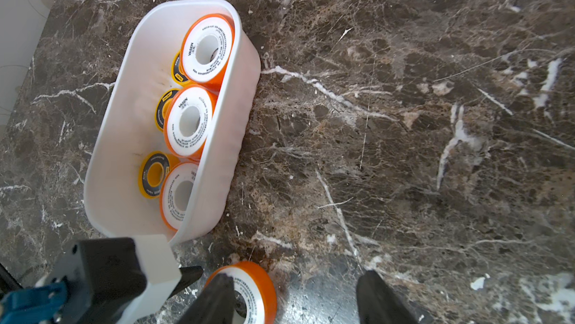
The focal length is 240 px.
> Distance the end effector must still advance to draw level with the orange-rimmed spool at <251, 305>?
Around 6.9 cm.
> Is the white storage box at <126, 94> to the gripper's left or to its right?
Left.
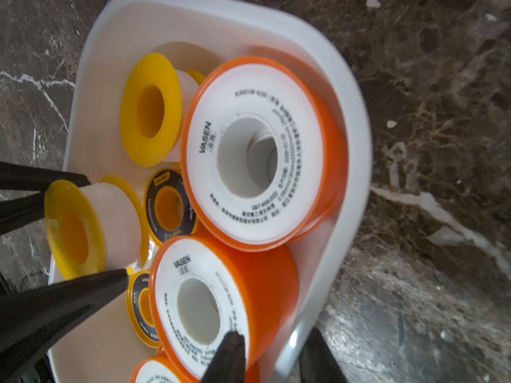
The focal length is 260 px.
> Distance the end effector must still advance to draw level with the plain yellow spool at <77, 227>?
Around 4.8 cm.
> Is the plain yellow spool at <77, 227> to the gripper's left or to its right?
Left.
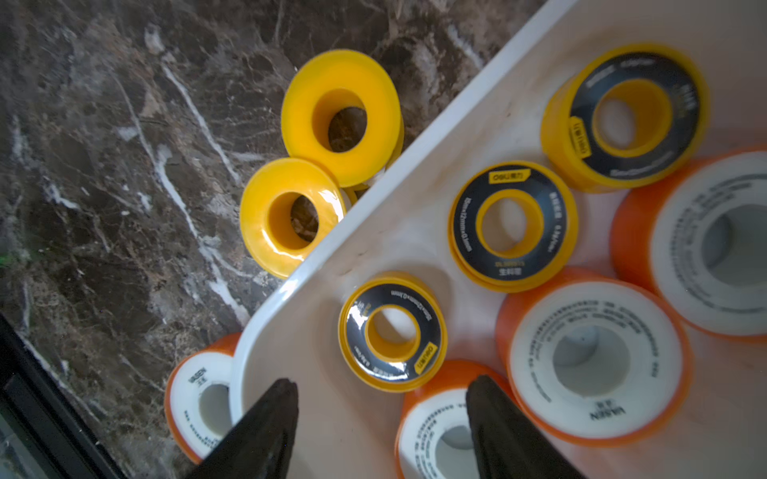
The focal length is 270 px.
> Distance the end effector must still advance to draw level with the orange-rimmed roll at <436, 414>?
Around 1.8 cm.
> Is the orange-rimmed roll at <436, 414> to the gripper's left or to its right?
Right.
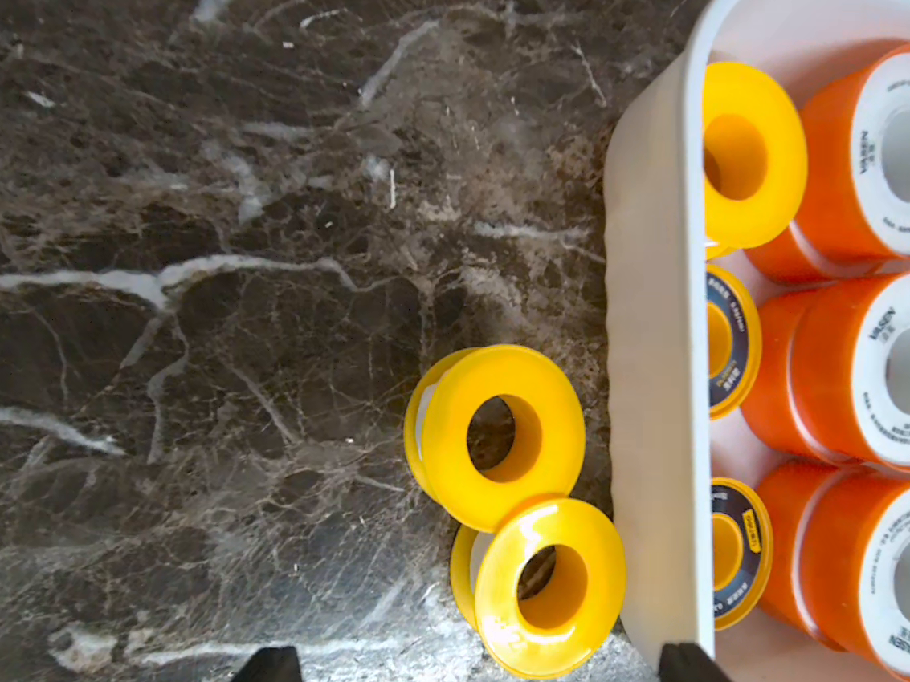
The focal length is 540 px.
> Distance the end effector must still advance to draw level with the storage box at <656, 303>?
Around 9.8 cm.
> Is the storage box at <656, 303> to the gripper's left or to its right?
Right.
